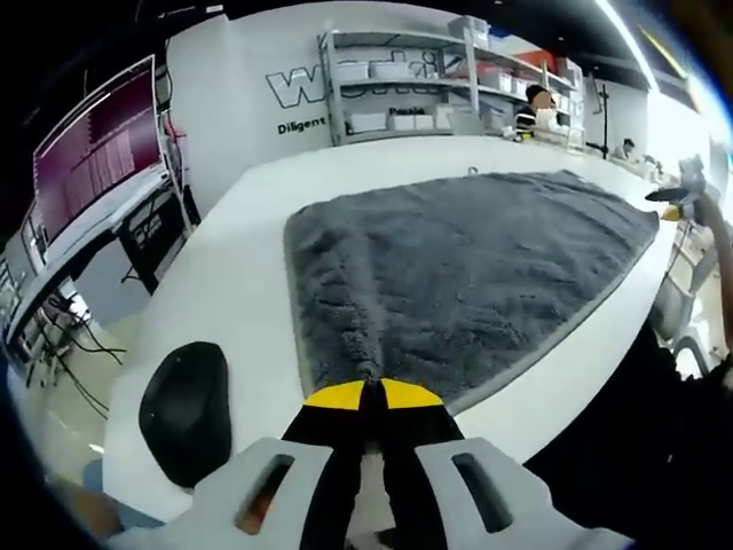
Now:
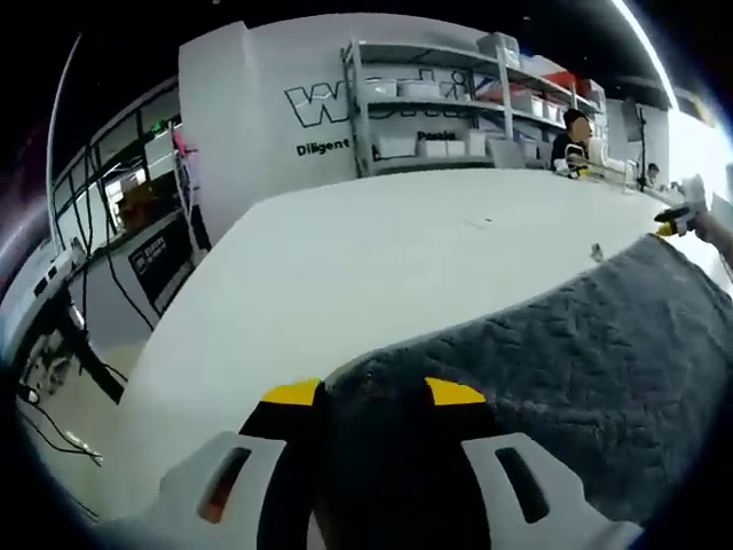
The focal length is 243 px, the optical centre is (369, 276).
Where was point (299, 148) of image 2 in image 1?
[280, 127]
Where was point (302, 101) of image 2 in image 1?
[282, 85]
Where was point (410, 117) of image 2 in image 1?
[382, 95]
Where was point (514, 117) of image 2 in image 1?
[481, 92]
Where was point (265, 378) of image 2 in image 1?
[271, 213]
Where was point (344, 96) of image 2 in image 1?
[320, 79]
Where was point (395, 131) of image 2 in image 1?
[367, 108]
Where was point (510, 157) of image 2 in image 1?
[469, 127]
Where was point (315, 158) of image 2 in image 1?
[294, 135]
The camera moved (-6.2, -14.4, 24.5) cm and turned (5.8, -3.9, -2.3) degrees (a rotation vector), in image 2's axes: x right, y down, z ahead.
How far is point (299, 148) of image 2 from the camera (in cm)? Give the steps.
Match in image 1: (280, 127)
Lens distortion: too large to triangulate
Depth: about 217.6 cm
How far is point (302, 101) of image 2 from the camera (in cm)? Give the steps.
Match in image 1: (282, 85)
Lens distortion: too large to triangulate
Depth: about 194.1 cm
